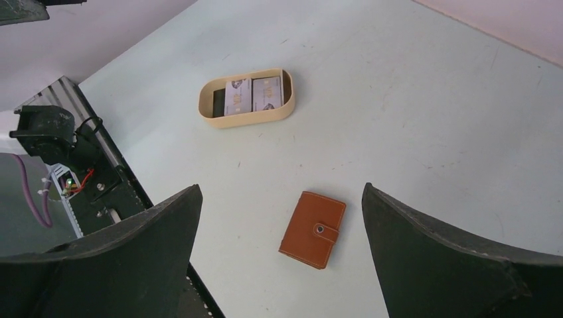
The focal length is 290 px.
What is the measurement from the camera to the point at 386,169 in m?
0.479

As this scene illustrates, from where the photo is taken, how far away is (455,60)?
0.549m

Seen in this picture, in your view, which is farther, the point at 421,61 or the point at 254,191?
the point at 421,61

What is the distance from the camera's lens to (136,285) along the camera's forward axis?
3.26 inches

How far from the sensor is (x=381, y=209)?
0.393 feet

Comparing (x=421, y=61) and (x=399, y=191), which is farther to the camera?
(x=421, y=61)

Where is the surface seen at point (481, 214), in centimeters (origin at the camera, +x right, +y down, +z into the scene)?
(29.4, 8.3, 42.1)

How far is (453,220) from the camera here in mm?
425

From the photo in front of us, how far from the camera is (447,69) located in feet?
1.781

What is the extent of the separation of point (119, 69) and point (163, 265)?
2.521ft

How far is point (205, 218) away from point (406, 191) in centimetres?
34.1

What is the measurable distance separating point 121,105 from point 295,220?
1.636 ft

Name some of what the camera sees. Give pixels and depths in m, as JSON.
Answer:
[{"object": "round snap", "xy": [319, 229], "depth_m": 0.430}]

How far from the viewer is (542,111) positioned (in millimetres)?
474

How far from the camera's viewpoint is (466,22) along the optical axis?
0.579 m

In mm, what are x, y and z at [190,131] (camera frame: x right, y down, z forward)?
(-194, -57, 591)

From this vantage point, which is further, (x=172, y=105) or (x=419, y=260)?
(x=172, y=105)

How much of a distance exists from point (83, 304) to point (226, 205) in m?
0.449
